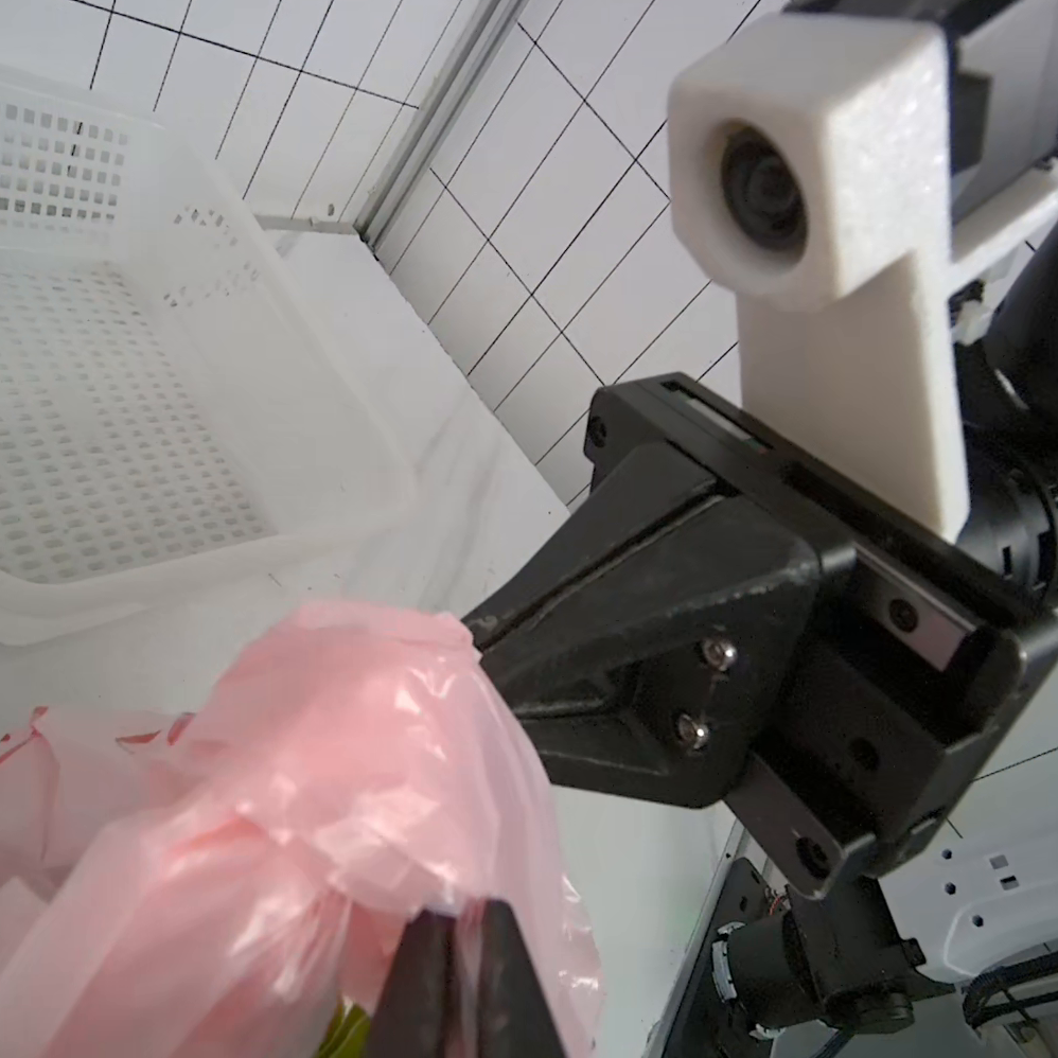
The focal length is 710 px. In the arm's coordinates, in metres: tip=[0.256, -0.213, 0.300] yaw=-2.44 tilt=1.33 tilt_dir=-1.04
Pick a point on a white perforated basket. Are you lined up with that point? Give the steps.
White perforated basket: pixel (131, 434)
Spot straight below the gripper: (440, 931)
Error right in the image ~ -0.062 m
Error up in the image ~ 0.345 m
Image right, in the arm's axes = (cos(yaw), sin(yaw)) = (cos(-2.44), sin(-2.44)) = (-0.764, -0.645)
Image up, in the arm's axes = (-sin(yaw), cos(yaw)) = (0.645, -0.764)
Move = error right * image right + error up * image up = -0.062 * (-0.764, -0.645) + 0.345 * (0.645, -0.764) = (0.270, -0.224) m
Goal = tip + move = (0.256, -0.213) + (0.270, -0.224) = (0.526, -0.437) m
Length of the move = sqrt(0.270**2 + (-0.224)**2) = 0.351 m
Lined up (within 0.02 m)? 0.351 >= 0.02, so no
